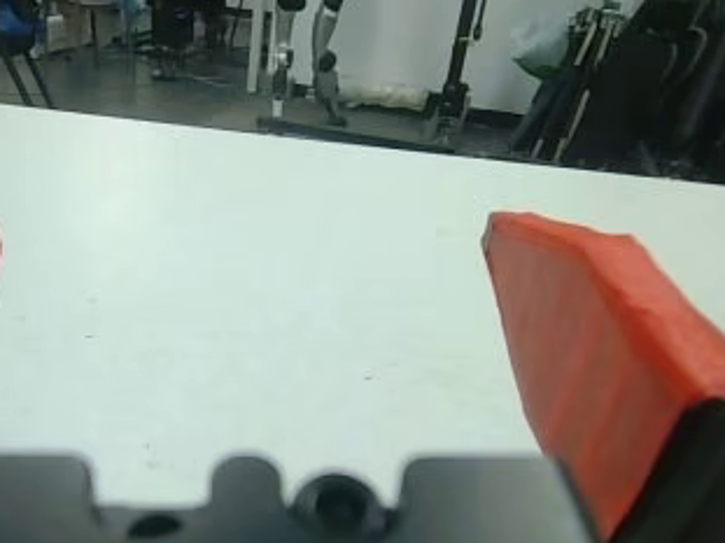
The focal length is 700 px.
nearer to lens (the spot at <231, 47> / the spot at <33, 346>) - the spot at <33, 346>
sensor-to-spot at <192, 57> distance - 363 cm
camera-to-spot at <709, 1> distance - 178 cm
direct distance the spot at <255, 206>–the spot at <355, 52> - 311 cm
